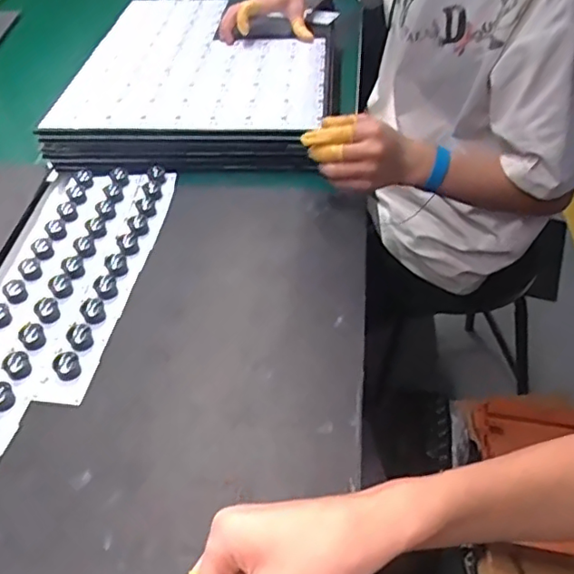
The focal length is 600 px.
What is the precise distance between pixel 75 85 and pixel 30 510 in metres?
0.606

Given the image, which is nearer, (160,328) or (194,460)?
(194,460)

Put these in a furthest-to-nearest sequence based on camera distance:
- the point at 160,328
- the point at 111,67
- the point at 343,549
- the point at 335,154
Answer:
the point at 111,67, the point at 335,154, the point at 160,328, the point at 343,549

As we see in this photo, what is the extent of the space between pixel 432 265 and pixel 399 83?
265mm

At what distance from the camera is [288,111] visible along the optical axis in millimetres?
750

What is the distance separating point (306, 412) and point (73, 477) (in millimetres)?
183

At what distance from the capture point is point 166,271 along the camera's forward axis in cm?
60.1

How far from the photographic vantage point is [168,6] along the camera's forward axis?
3.372 ft

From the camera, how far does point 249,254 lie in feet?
1.916

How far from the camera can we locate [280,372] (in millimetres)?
509

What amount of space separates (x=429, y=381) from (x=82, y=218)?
2.528 ft

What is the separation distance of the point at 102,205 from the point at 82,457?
1.042 feet

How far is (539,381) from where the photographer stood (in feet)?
5.768

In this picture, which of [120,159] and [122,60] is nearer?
[120,159]

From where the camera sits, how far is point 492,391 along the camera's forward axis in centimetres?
147.8

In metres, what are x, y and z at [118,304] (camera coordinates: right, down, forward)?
(-0.162, 0.017, 0.577)

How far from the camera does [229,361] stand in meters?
0.525

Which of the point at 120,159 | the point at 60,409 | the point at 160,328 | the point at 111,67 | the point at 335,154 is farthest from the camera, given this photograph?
the point at 111,67

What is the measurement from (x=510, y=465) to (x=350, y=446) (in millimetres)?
126

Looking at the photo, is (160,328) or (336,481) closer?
(336,481)

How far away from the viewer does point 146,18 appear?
3.301 feet

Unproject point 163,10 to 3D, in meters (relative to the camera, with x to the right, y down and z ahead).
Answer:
(-0.210, -0.470, 1.022)

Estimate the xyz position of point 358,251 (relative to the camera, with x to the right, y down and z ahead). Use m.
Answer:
(0.073, -0.036, 0.619)
